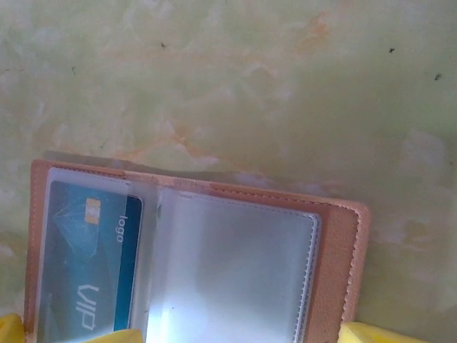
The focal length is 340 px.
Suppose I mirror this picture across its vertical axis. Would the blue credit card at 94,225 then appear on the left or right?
right
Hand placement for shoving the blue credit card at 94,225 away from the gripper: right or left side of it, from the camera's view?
right
